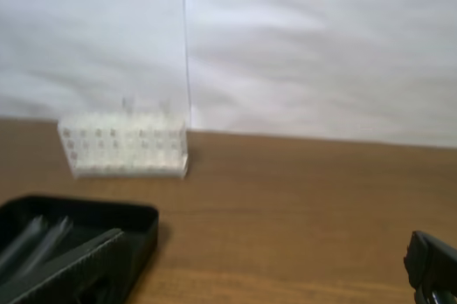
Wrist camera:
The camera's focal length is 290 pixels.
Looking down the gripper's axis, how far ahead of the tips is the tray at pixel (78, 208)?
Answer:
Approximately 17.3 centimeters.
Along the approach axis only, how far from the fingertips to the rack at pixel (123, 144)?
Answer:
Approximately 30.2 centimeters.
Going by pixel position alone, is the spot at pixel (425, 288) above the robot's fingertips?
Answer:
No.
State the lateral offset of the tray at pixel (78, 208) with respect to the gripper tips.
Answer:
Left by 24.6 centimeters.
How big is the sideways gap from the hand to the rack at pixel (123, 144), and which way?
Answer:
Left by 24.8 centimeters.
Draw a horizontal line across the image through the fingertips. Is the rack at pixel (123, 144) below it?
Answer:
No.
